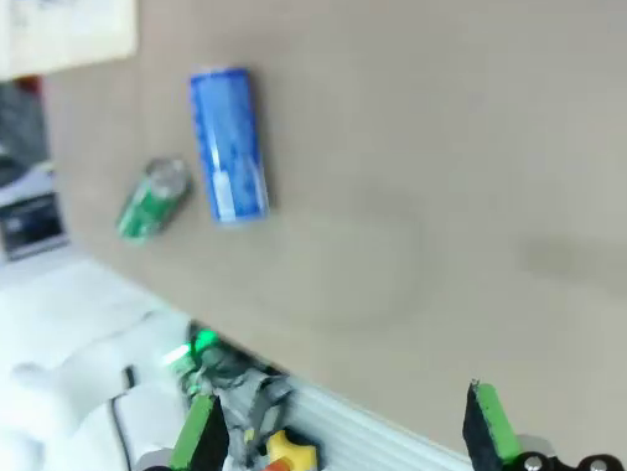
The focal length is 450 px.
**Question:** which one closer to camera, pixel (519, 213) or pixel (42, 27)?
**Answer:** pixel (519, 213)

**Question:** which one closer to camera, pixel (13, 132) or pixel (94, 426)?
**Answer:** pixel (13, 132)

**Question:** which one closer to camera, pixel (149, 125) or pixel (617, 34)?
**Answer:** pixel (617, 34)

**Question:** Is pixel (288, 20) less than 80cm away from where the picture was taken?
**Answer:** yep

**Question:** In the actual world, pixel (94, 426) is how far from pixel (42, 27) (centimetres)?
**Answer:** 173.3

